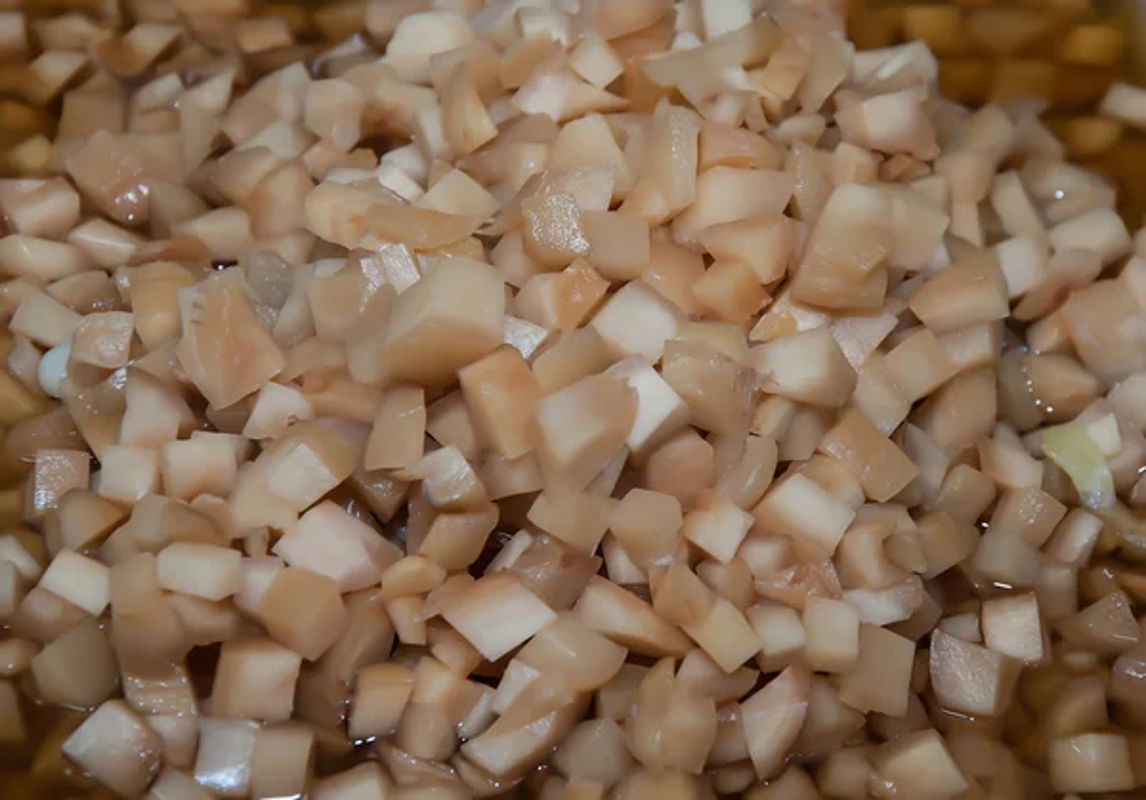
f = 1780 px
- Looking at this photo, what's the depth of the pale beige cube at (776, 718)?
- 246mm
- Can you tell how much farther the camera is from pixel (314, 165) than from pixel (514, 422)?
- 49mm
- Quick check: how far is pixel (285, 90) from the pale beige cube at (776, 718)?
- 145mm
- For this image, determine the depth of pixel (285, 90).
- 315mm
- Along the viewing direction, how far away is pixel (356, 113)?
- 303mm
